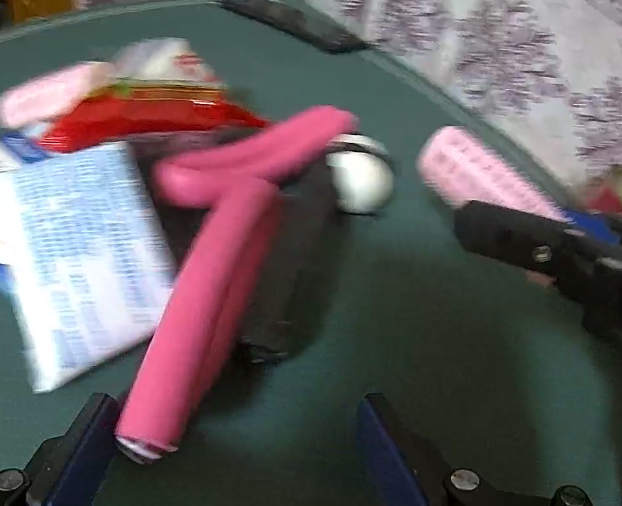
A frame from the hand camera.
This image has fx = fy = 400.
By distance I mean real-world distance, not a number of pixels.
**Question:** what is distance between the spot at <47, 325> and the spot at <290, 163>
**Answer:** ~0.128 metres

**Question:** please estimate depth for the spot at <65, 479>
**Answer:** ~0.061 metres

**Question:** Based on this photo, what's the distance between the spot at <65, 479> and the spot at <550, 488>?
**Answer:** ~0.179 metres

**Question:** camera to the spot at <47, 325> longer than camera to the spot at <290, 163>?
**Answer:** no

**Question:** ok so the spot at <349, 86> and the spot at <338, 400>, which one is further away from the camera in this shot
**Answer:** the spot at <349, 86>

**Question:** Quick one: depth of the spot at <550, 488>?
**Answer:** ~0.129 metres

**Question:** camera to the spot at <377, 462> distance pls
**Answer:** ~0.093 metres

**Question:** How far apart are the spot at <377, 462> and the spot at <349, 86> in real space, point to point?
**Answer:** ~0.295 metres

